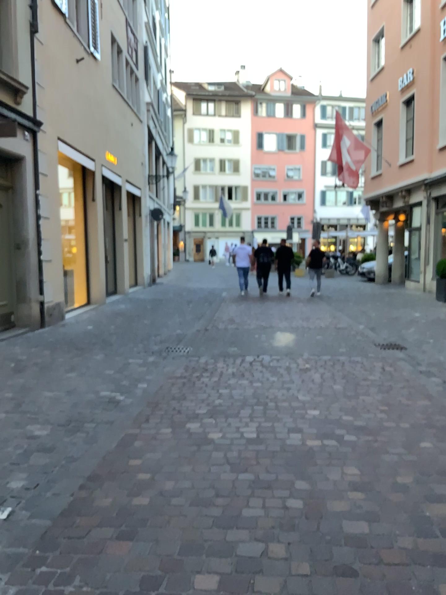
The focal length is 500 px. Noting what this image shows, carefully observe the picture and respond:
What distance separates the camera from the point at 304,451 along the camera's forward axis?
10.6ft

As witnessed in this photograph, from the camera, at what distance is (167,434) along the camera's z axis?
11.8 feet

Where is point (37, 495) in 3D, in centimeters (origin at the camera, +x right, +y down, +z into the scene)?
(-101, 112, 274)

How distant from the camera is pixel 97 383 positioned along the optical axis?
4.98 m

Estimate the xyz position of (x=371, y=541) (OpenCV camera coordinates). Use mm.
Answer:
(660, 1104, 2205)

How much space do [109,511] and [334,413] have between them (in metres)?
2.04

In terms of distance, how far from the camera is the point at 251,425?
3727mm

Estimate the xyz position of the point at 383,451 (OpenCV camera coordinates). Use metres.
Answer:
(1.04, 1.03, 3.22)

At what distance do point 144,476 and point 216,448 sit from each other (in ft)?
1.85

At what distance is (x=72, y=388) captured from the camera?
15.7 ft

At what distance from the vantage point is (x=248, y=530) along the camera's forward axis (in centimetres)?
231

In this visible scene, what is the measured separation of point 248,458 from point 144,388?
6.42ft

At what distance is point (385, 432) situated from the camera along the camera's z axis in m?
3.54

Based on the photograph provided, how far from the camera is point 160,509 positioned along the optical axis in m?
2.53

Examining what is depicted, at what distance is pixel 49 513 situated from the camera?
253cm
